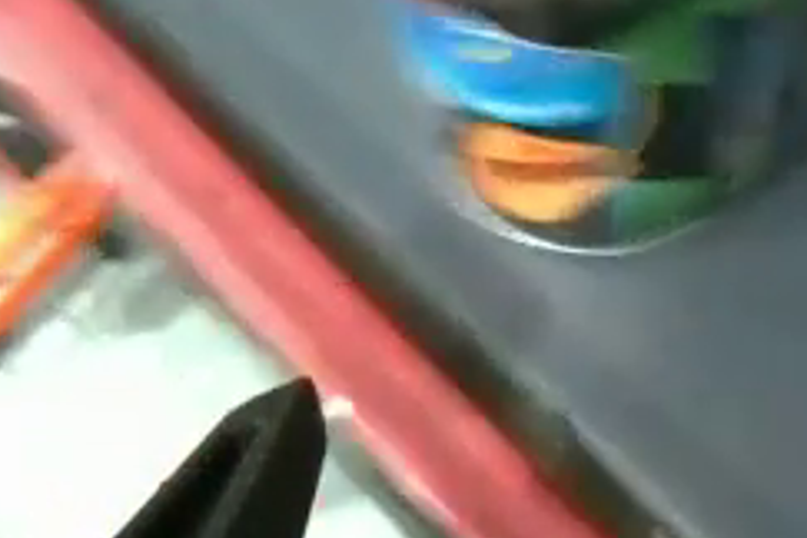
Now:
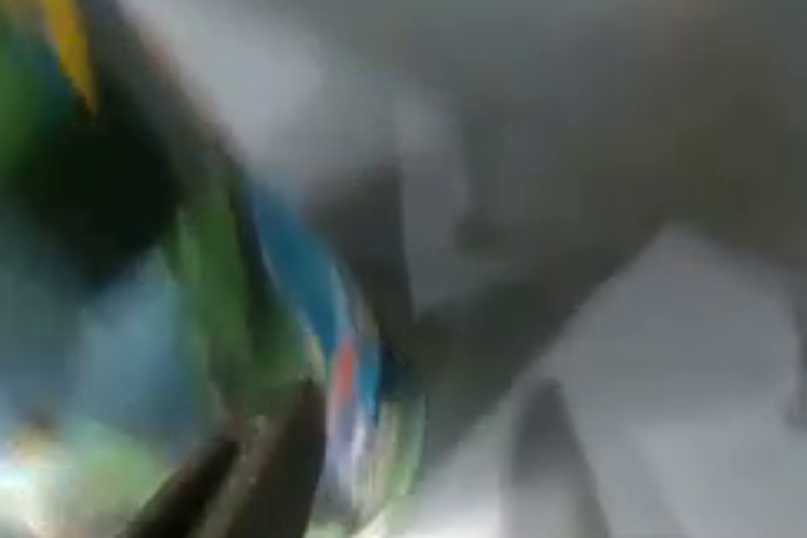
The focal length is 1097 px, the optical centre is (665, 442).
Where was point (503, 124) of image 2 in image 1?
out of view
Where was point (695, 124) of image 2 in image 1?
out of view
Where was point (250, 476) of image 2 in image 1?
on the gripper
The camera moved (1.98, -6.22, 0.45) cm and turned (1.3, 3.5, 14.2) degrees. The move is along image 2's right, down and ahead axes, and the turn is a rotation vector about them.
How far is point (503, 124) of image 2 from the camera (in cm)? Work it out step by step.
Match in image 1: out of view, so can't triangulate
Depth ≈ 22.9 cm
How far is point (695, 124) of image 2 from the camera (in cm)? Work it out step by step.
Match in image 1: out of view, so can't triangulate
Depth ≈ 23.0 cm
